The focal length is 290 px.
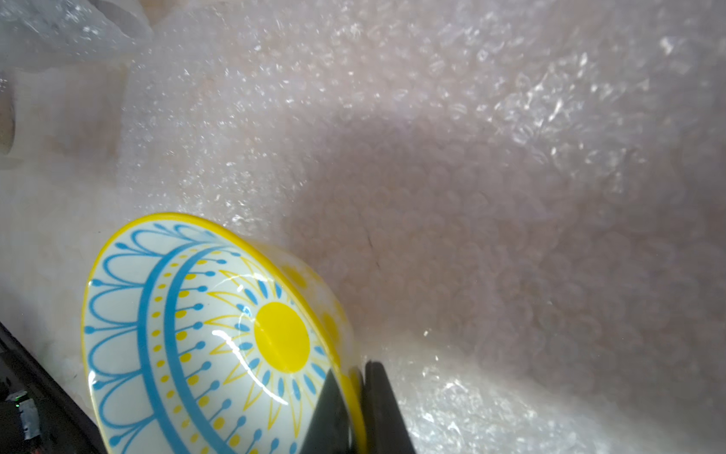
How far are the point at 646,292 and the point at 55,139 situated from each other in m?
0.47

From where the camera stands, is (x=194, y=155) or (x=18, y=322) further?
(x=18, y=322)

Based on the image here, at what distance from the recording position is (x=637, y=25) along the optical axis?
0.10m

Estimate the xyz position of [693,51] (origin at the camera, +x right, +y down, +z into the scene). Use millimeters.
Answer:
(110, -55, 97)

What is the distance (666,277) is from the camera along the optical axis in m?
0.10

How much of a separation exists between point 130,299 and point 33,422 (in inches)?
12.59

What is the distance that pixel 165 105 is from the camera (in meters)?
0.21

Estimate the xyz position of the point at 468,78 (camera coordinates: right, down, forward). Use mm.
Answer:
(46, -60, 125)

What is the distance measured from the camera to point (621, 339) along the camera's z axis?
10.7 cm

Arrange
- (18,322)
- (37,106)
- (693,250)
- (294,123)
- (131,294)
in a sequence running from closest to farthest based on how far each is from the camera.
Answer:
(693,250), (131,294), (294,123), (37,106), (18,322)

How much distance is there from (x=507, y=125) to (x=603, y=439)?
0.383 ft

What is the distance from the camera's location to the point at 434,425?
136mm

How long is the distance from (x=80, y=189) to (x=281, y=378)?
283mm

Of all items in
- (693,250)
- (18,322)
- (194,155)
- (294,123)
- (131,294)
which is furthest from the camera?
(18,322)

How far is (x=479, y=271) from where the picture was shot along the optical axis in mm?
126

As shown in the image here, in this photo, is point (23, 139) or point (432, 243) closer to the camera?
point (432, 243)

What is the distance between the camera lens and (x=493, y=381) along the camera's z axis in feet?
0.41

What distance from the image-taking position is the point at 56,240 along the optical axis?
0.963ft

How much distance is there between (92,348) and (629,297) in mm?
209

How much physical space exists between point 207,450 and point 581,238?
178 millimetres

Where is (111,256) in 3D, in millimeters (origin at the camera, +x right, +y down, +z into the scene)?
(-99, 11, 112)

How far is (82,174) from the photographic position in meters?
0.27

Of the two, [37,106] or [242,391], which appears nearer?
[242,391]
